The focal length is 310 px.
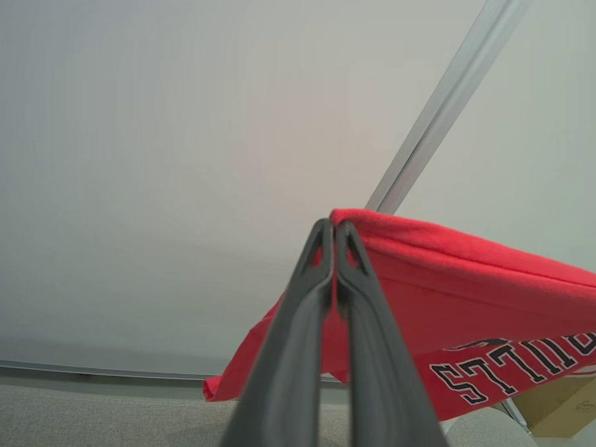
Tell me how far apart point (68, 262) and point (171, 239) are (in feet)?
0.404

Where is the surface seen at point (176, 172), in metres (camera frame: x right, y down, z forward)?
(-0.147, -0.062, 0.376)

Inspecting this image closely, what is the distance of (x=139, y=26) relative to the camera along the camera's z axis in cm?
27.3

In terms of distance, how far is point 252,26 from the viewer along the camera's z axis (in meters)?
0.303

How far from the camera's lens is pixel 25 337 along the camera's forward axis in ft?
1.459

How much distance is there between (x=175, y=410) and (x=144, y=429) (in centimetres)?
3.7

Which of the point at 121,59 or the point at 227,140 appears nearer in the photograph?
the point at 121,59

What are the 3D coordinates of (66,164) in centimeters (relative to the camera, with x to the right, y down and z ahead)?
(-24.1, -6.1, 32.5)

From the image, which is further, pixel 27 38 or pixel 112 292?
pixel 112 292

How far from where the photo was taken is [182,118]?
1.113 ft

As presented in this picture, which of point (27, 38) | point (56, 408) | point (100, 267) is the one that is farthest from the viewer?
point (100, 267)

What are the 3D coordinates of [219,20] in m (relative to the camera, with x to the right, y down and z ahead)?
(-0.076, -0.198, 0.291)

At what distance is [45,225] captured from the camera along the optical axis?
0.357 metres

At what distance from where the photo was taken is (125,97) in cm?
30.6

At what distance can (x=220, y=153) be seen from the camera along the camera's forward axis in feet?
1.240

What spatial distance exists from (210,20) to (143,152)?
0.157 meters

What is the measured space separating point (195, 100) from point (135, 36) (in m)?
0.076

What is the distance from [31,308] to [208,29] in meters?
0.425

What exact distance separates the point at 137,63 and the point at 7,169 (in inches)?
6.62

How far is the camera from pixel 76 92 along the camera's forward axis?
288 mm

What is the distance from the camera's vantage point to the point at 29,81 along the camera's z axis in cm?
26.9

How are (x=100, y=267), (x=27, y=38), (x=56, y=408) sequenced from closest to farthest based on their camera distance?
(x=27, y=38) → (x=56, y=408) → (x=100, y=267)

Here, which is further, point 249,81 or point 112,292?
point 112,292
